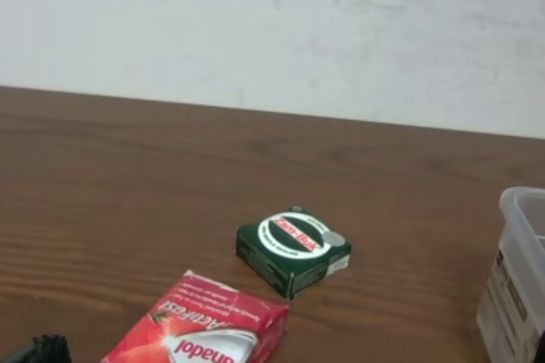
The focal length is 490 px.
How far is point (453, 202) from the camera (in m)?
0.477
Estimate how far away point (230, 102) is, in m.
0.615
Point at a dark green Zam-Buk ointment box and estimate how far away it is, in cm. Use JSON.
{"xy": [293, 250], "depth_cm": 34.7}
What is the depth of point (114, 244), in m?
0.377
